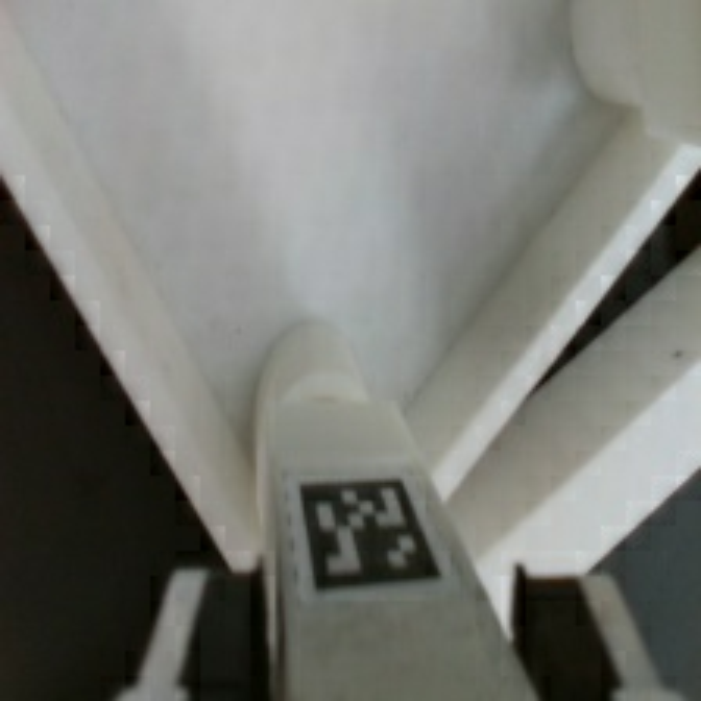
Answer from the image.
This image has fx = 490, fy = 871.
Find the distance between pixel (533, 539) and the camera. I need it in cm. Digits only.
14.4
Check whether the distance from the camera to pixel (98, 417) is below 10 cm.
no
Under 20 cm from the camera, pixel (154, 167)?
yes
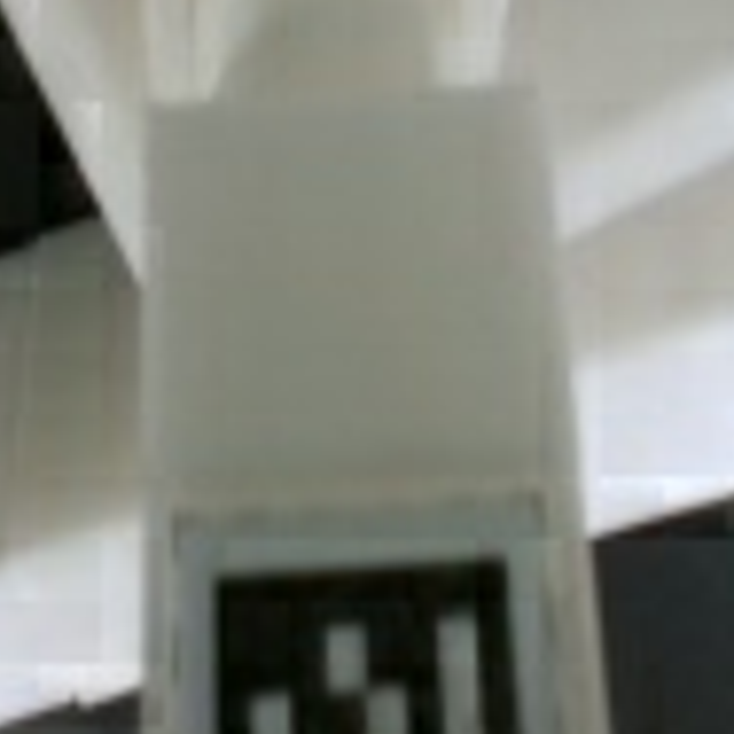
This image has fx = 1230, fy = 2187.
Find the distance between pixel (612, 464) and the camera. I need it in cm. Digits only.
15.1
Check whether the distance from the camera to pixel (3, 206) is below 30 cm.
yes
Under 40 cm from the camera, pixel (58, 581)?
yes
